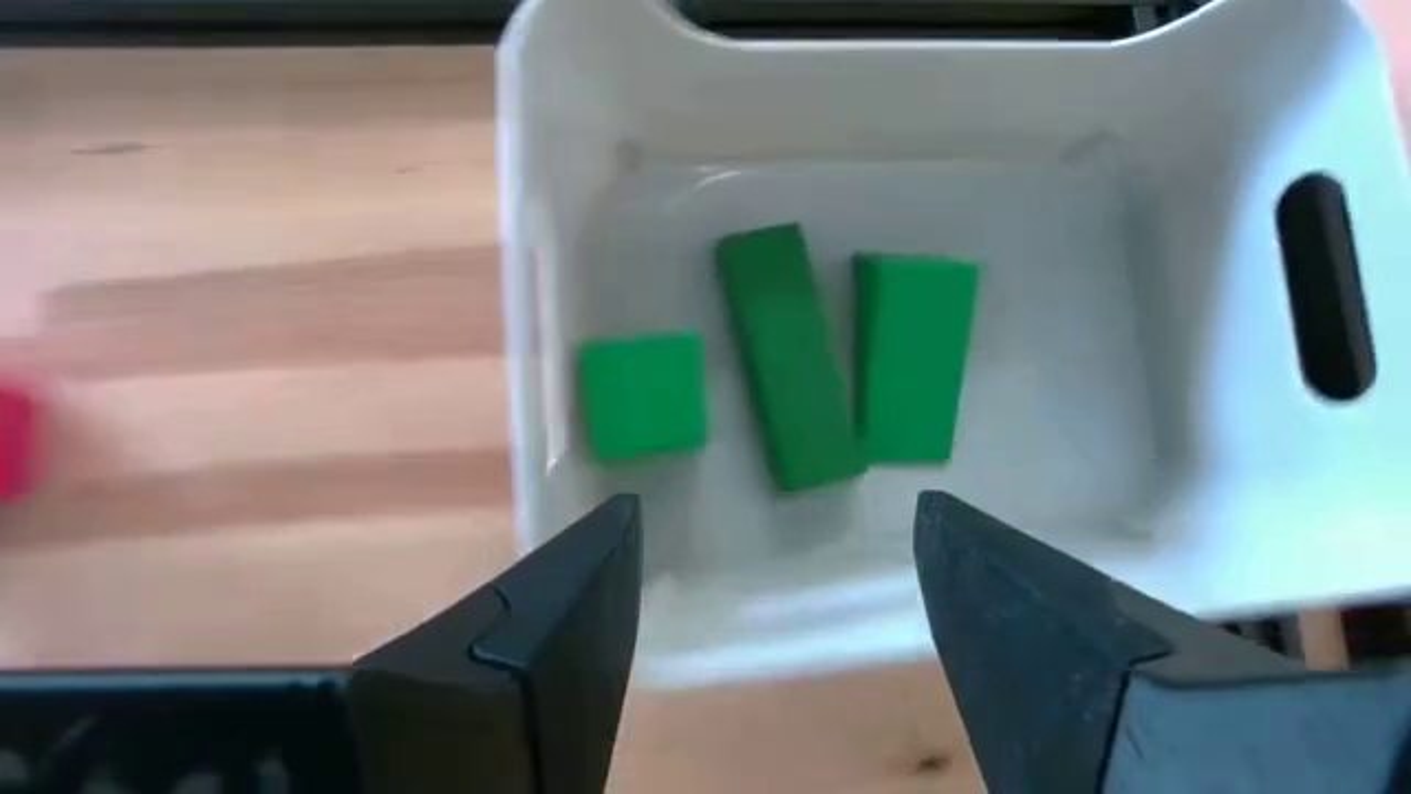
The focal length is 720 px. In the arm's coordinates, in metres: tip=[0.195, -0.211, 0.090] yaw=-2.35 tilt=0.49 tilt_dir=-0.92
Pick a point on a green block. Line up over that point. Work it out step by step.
Green block: at (761, 256)
Going straight down, the gripper lands at: (730, 505)
Error right in the picture ≈ 0.008 m
Error up in the picture ≈ 0.072 m
Picture right, in the arm's axes = (cos(yaw), sin(yaw)) = (cos(-2.35), sin(-2.35)) = (-0.703, -0.711)
Picture up, in the arm's axes = (-sin(yaw), cos(yaw)) = (0.711, -0.703)
Move = error right · picture right + error up · picture up = 0.008 · (-0.703, -0.711) + 0.072 · (0.711, -0.703) = (0.046, -0.056) m
New position = tip + move = (0.195, -0.211) + (0.046, -0.056) = (0.241, -0.267) m
Distance to move = √(0.046² + (-0.056)²) = 0.072 m
Lined up already (within 0.02 m)? 0.072 ≥ 0.02, so no
